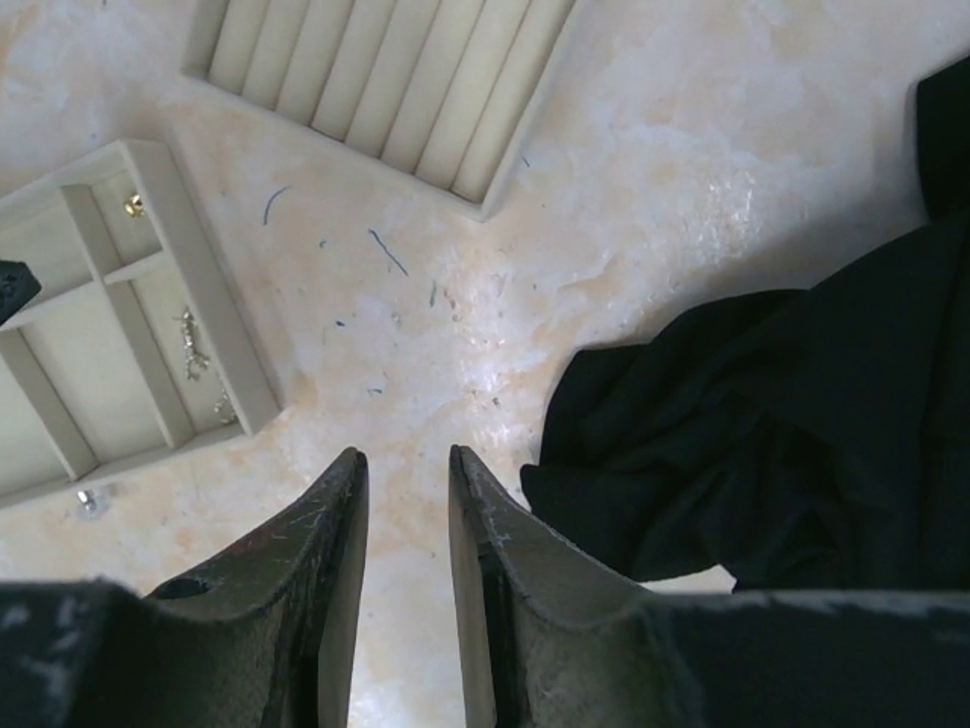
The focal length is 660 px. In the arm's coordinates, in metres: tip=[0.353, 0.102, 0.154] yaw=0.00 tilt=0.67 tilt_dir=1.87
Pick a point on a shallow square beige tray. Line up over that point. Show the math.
Shallow square beige tray: at (403, 82)
Spot straight below the gripper: (485, 345)
Offset right in the image ≈ -0.030 m
Offset up in the image ≈ 0.102 m
Image right, in the arm's axes = (cos(yaw), sin(yaw)) = (cos(0.00), sin(0.00)) = (1.000, 0.000)
Image up, in the arm's axes = (-sin(yaw), cos(yaw)) = (0.000, 1.000)
Move = offset right × image right + offset up × image up = -0.030 × (1.000, 0.000) + 0.102 × (0.000, 1.000) = (-0.030, 0.102) m
Target = tip + move = (0.353, 0.102) + (-0.030, 0.102) = (0.323, 0.204) m
Distance to move = √((-0.030)² + 0.102²) = 0.106 m
Lined up before the move (within 0.02 m)? 0.106 ≥ 0.02, so no
